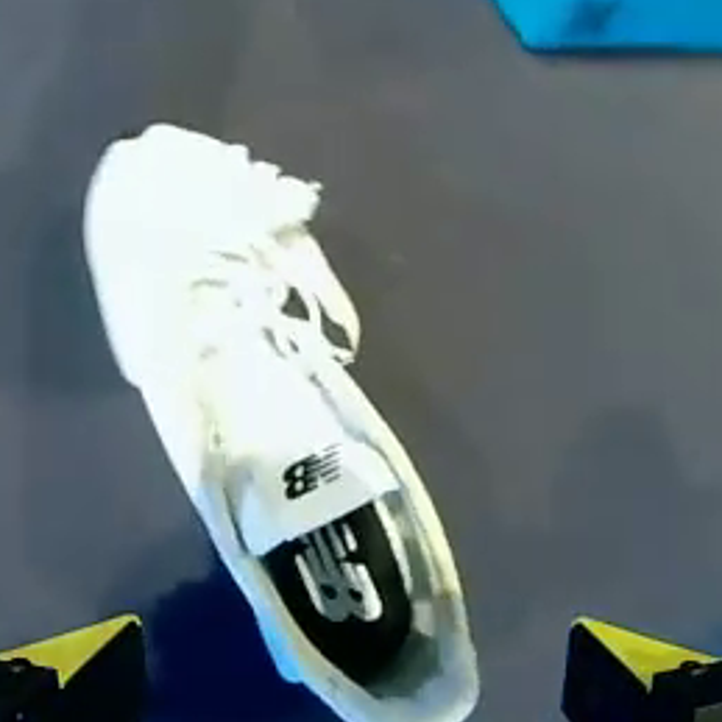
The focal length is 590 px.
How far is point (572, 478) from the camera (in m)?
0.307
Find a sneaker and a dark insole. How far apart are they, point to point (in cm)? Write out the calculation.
Sneaker: pixel (269, 430), depth ≈ 19.1 cm
Dark insole: pixel (335, 570), depth ≈ 24.9 cm
Gap in the image plane ≈ 6.5 cm
Depth gap = 24.9 − 19.1 = 5.8 cm
Distance = √(gap in the image plane² + depth gap²) = √(6.5² + 5.8²) = 8.7 cm
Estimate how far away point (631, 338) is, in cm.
32.3
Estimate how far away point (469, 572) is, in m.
0.294
